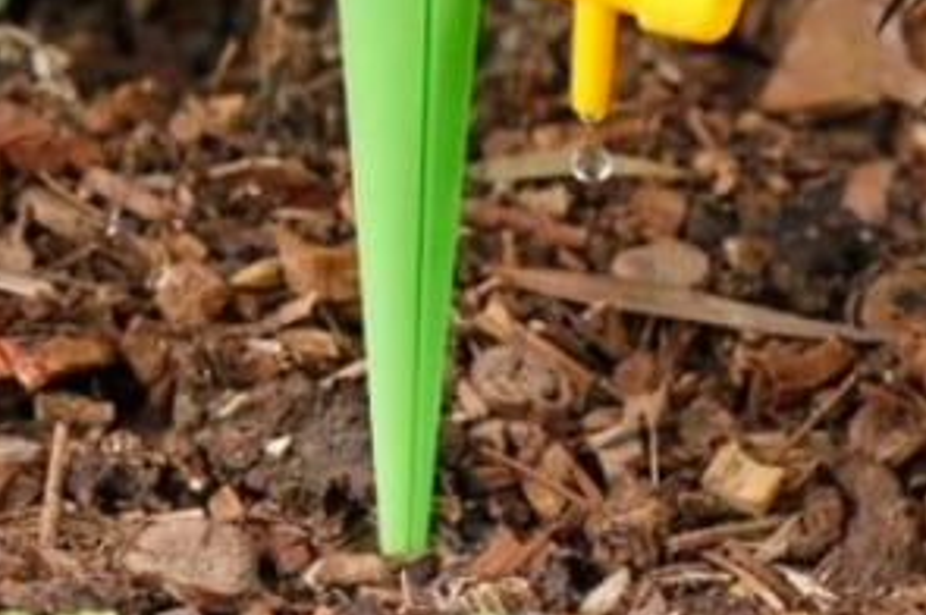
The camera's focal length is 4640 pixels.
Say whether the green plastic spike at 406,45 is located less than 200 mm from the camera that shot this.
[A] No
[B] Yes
[A]
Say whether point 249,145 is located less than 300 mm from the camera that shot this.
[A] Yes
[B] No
[B]
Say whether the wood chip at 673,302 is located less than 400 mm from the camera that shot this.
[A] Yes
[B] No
[B]
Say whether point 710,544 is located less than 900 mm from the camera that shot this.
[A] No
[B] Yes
[B]
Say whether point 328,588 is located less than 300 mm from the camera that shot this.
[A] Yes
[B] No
[B]
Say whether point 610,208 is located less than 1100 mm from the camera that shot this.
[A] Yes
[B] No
[A]
